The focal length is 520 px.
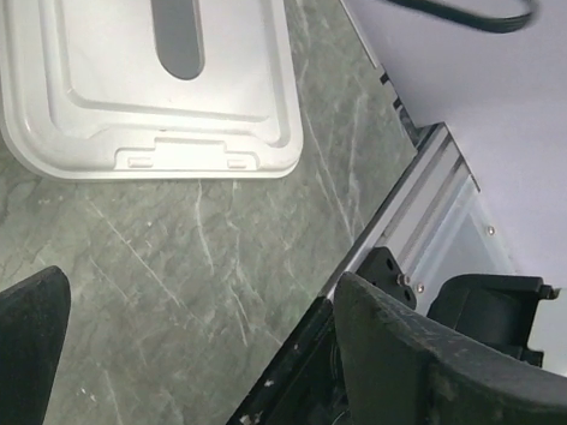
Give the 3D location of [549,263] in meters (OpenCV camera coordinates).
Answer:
(0.296, 0.058, 0.619)

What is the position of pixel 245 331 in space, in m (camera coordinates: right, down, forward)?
(-0.026, 0.080, 0.347)

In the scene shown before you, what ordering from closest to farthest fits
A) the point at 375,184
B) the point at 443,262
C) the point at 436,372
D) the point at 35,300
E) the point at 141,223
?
the point at 436,372, the point at 35,300, the point at 141,223, the point at 375,184, the point at 443,262

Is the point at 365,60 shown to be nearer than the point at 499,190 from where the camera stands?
Yes

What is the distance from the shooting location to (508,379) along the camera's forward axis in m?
0.08

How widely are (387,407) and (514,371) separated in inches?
1.12

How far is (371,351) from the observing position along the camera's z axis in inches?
4.45

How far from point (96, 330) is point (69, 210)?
0.07 m

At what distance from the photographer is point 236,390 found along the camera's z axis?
1.095 ft

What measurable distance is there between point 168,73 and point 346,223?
0.20 metres

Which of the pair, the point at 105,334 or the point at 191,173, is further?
the point at 191,173

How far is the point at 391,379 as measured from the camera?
102 mm

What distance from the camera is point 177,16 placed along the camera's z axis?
327 mm

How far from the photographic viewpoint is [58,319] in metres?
0.13

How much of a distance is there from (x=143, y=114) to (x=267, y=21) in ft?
0.44

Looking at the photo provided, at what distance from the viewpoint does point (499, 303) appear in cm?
31.1

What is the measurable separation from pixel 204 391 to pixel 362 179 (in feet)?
0.77

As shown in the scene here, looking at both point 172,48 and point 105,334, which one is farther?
point 172,48

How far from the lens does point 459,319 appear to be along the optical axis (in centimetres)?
31.5

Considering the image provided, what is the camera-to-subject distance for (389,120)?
0.51 meters

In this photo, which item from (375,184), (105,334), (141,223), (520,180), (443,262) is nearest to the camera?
(105,334)

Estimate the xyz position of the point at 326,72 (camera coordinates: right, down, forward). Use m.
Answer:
(0.035, -0.119, 0.452)

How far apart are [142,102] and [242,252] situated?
120 mm
